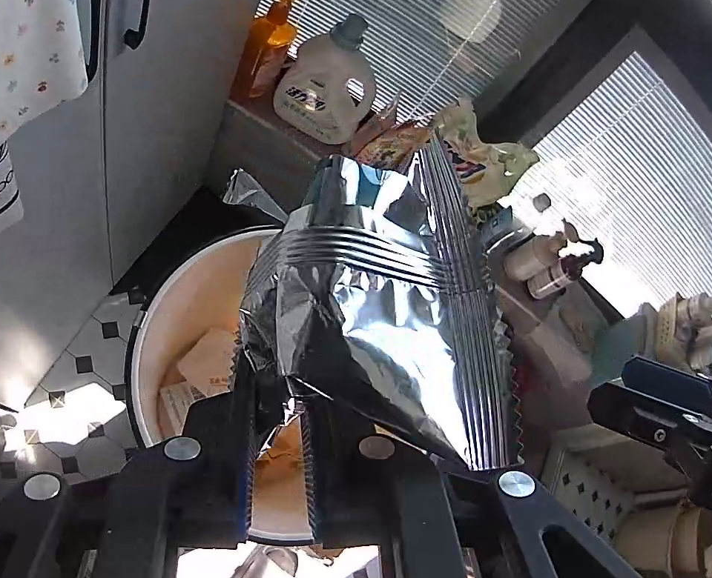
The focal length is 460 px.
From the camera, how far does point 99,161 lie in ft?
1.495

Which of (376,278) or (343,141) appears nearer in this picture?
(376,278)

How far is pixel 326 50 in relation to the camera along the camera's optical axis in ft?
2.211

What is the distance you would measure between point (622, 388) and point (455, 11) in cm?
67.1

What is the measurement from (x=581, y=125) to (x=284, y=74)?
0.554m

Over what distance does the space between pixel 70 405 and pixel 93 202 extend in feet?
1.728

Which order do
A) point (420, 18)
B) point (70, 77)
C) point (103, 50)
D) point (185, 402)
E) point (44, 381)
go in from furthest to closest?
1. point (44, 381)
2. point (420, 18)
3. point (185, 402)
4. point (103, 50)
5. point (70, 77)

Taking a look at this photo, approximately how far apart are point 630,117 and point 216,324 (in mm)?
730

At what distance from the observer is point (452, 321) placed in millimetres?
91

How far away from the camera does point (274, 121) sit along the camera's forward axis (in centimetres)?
79.9

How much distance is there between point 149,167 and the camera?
620mm

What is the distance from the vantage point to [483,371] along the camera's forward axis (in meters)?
0.093

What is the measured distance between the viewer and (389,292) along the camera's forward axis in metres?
0.084

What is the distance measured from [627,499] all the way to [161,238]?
1.783m

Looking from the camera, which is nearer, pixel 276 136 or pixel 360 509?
pixel 360 509

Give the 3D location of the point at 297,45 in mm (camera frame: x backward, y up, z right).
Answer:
(-764, 455, -96)

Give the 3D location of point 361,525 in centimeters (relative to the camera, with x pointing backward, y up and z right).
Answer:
(-6.8, -3.9, 0.2)

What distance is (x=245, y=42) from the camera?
0.669m

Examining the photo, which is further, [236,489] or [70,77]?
[70,77]

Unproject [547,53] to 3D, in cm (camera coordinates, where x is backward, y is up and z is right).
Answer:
(-62.2, 36.4, 32.7)

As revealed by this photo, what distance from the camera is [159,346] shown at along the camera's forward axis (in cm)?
32.7

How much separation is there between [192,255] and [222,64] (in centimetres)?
45.0

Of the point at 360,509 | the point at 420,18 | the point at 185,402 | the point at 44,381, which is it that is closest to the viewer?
the point at 360,509
